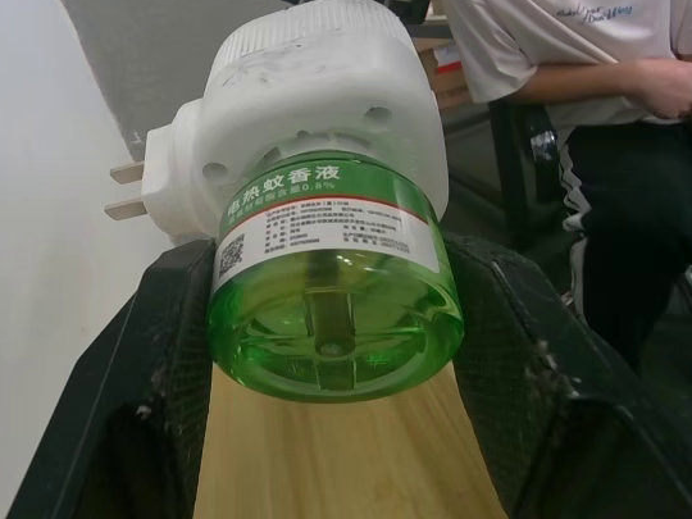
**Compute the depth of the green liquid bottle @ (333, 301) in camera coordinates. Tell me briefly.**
It's about 7.3 cm away.

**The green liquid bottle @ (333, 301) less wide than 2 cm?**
Nope.

